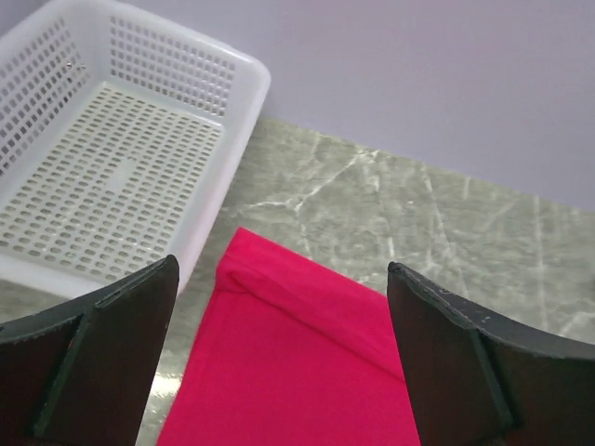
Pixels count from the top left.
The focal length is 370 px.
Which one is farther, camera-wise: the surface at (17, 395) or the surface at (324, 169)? the surface at (324, 169)
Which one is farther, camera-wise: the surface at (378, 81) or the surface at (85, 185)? the surface at (378, 81)
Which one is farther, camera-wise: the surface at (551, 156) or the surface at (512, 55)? the surface at (551, 156)
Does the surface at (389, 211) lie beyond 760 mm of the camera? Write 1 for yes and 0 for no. 0
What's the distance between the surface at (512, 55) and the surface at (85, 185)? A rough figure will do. about 558 mm
